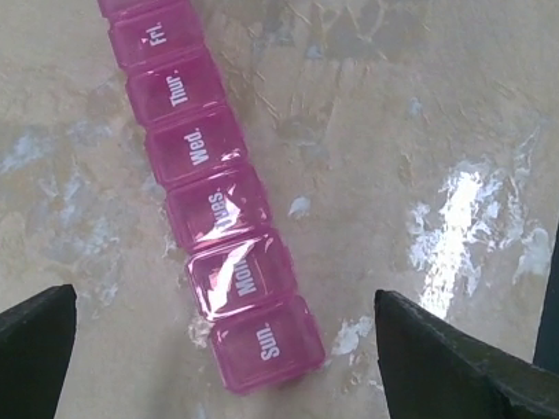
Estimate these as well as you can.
### Which has more distance from the camera: the spot at pixel (289,106) or the spot at pixel (269,411)?
spot at pixel (289,106)

### how far is it the spot at pixel (269,411) to the spot at pixel (289,106)
(in millimetres) Leave out the unit.
134

### Find the distance between the spot at pixel (116,186) and the spot at pixel (83,165). (in millimetres) Leave out the unit.
19

### The spot at pixel (317,379) is how far from the spot at pixel (150,298) in millimetres? Leave out the unit.
78

